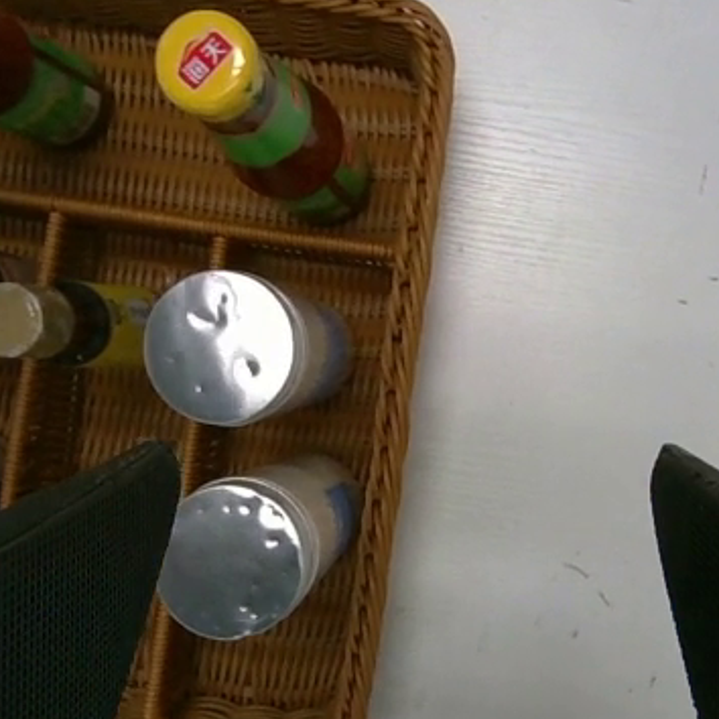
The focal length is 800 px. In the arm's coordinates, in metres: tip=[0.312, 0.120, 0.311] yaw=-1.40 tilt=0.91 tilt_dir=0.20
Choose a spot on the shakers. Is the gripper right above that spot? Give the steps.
Shakers: pixel (244, 553)
Where the gripper would land: (451, 411)
Offset right in the picture ≈ -0.071 m
Offset up in the picture ≈ -0.048 m
Picture right, in the arm's axes = (cos(yaw), sin(yaw)) = (cos(-1.40), sin(-1.40)) = (0.170, -0.985)
Picture up, in the arm's axes = (-sin(yaw), cos(yaw)) = (0.985, 0.170)
Move = offset right × picture right + offset up × picture up = -0.071 × (0.170, -0.985) + (-0.048) × (0.985, 0.170) = (-0.059, 0.062) m
Goal = tip + move = (0.312, 0.120) + (-0.059, 0.062) = (0.253, 0.182) m
Length of the move = √((-0.059)² + 0.062²) = 0.086 m
Lined up (within 0.02 m)? 0.086 ≥ 0.02, so no
